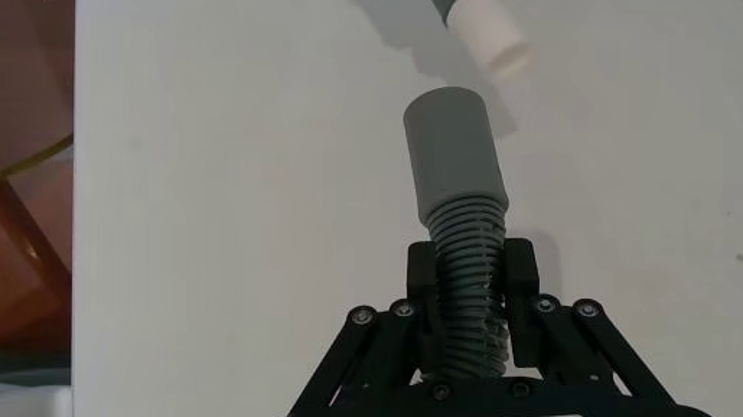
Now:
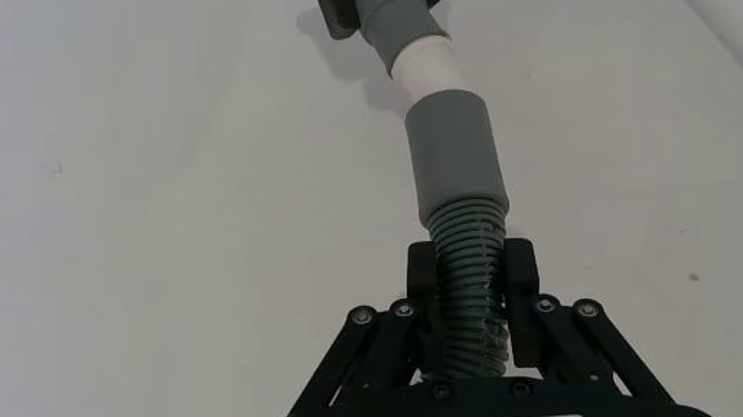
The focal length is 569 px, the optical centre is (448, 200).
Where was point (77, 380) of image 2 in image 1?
[148, 342]
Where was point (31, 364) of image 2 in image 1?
[108, 327]
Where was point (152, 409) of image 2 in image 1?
[216, 370]
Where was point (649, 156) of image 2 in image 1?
[686, 139]
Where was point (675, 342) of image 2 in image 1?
[713, 317]
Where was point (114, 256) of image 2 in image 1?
[179, 231]
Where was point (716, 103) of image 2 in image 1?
out of view
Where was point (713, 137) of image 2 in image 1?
out of view
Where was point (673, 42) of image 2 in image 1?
[709, 28]
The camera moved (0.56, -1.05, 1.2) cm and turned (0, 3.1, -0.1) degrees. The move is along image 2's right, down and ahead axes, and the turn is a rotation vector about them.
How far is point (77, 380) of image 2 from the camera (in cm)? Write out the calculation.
Same point in image 1: (148, 342)
Lens distortion: small
Without the rotation = (148, 342) rotated by (0, -3.1, 0.1) degrees = (107, 346)
Parallax in y = 346 - 380 = -34 px
Pixels from centre = 346 - 200 = 146 px
Depth = (focal length * move down - pixels from centre * move ahead) / parallax = (569 * (-1.05) - 146 * 1.2) / (-34) = (-597.45 - 175.2) / (-34) = -772.65 / (-34) = 22.7 cm
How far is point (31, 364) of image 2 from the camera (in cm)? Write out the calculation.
Same point in image 1: (108, 327)
Lens distortion: small
Without the rotation = (108, 327) rotated by (0, -3.1, 0.1) degrees = (65, 331)
Parallax in x = 65 - 31 = 34 px
Pixels from centre = 65 - 448 = -383 px
Depth = (focal length * move right - pixels from centre * move ahead) / parallax = (569 * 0.56 - (-383) * 1.2) / 34 = (318.64 - (-459.6)) / 34 = 778.24 / 34 = 22.9 cm
